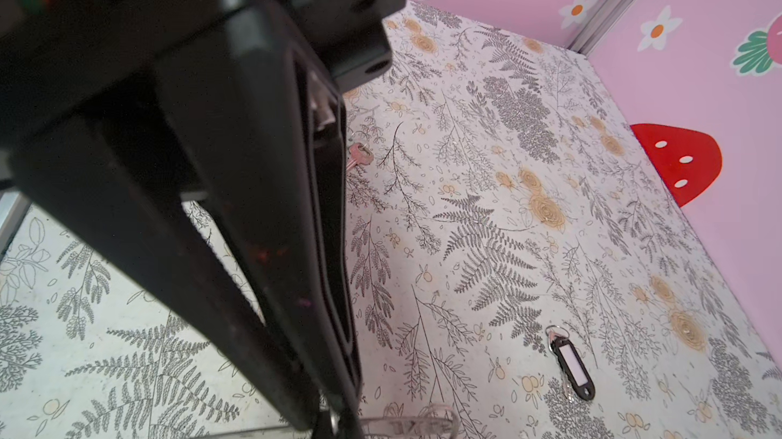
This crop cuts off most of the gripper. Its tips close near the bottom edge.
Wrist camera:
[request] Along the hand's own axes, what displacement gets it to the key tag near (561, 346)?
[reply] 19.6 cm to the right, 13.9 cm down and 17.2 cm forward
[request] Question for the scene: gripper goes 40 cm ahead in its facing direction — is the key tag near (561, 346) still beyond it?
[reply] no
